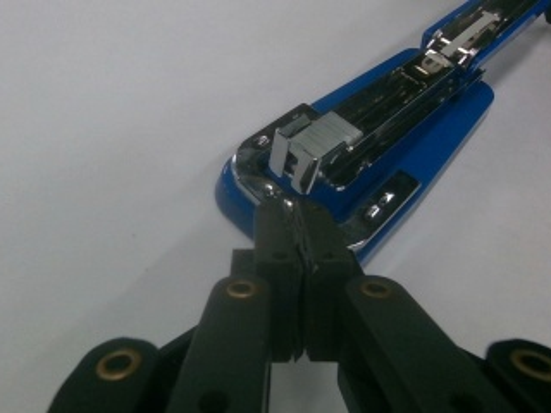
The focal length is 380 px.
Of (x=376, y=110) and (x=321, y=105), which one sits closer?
(x=376, y=110)

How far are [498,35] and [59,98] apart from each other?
0.186m

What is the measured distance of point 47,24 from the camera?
0.175m

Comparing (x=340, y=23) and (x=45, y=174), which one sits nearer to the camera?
(x=45, y=174)

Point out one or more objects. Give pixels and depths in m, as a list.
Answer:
- stapler (403,129): 0.129 m

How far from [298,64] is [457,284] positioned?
0.399 feet

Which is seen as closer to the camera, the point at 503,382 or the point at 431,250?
the point at 503,382

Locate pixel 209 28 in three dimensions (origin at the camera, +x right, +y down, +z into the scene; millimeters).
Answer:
(-35, -93, 192)

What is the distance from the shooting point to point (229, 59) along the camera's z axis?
7.06 inches

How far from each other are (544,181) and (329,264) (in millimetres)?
137

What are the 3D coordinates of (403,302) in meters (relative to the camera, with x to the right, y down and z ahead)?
(0.022, 0.017, 0.066)

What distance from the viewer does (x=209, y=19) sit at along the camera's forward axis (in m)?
0.197

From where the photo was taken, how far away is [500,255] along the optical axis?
13.7 centimetres

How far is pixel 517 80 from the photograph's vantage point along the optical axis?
0.665 feet

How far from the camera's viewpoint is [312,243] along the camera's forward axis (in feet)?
0.258

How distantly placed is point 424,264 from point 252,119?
8.7 centimetres

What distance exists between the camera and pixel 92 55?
16.7cm

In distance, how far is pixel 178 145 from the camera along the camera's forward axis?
14.4cm
